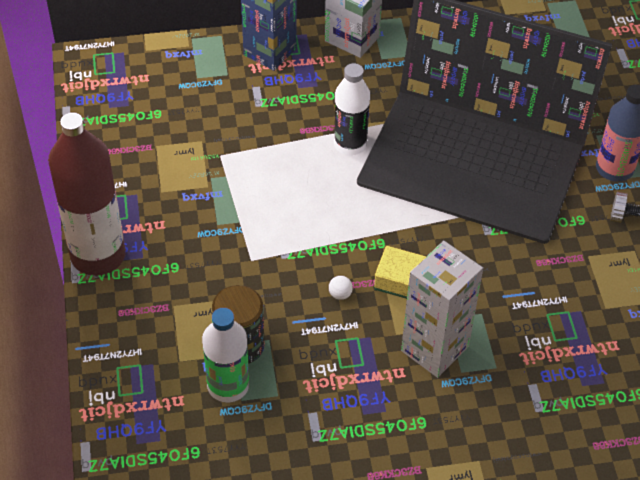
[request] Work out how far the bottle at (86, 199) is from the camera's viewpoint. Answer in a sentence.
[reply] That's 1.97 metres.
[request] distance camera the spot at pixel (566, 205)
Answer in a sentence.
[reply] It's 2.21 metres away.
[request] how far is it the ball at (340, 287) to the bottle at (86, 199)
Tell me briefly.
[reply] Estimated: 0.41 metres.
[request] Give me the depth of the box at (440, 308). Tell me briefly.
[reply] Roughly 1.88 metres from the viewpoint.
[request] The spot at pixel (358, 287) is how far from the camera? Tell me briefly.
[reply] Estimated at 2.11 metres.
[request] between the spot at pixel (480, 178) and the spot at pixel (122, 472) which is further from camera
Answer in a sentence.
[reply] That would be the spot at pixel (480, 178).
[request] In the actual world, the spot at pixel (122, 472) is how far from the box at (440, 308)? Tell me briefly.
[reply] ~0.51 metres
